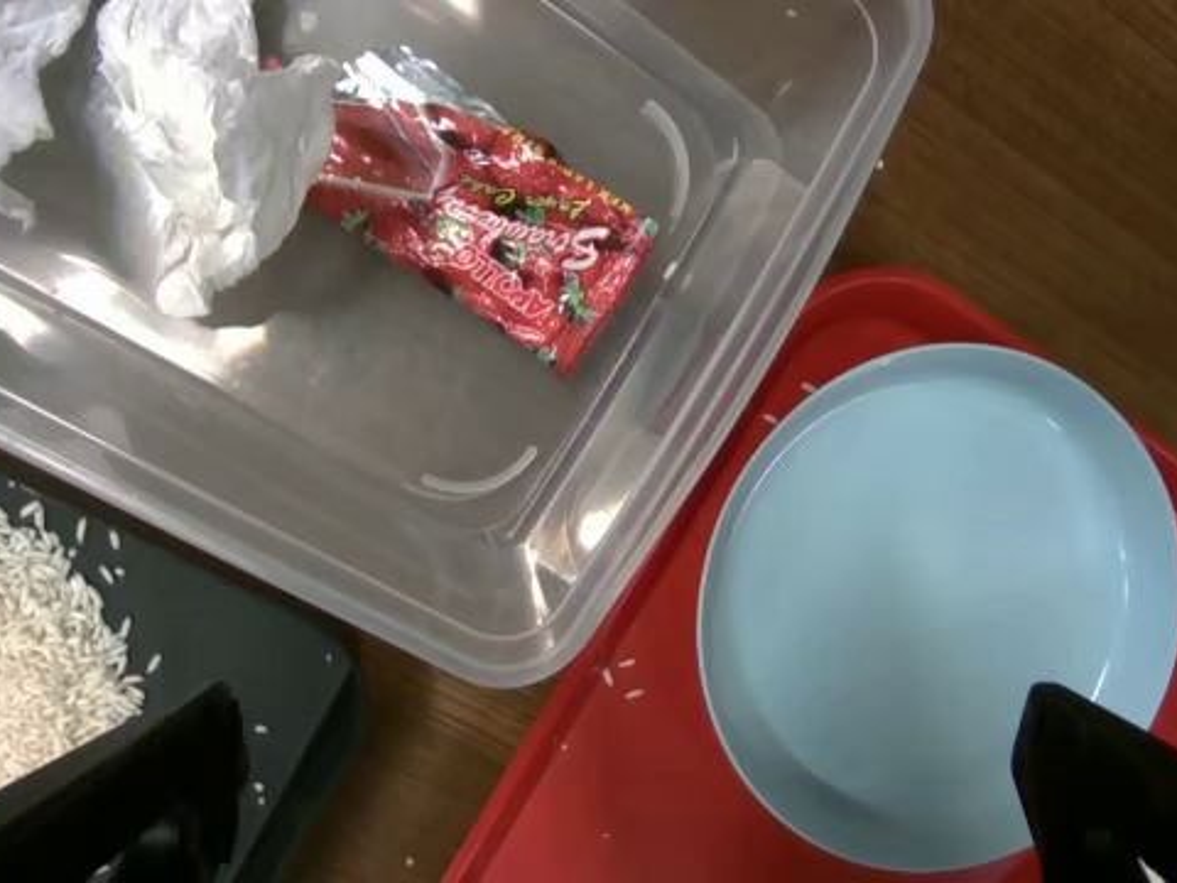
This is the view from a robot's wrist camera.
The width across the red wrapper @ (523, 241) works out to 5.2 cm.
Taking its longest dimension, the red wrapper @ (523, 241) measures about 9.6 cm.
When the red wrapper @ (523, 241) and the light blue plate @ (942, 562) are compared by camera distance, the farther is the light blue plate.
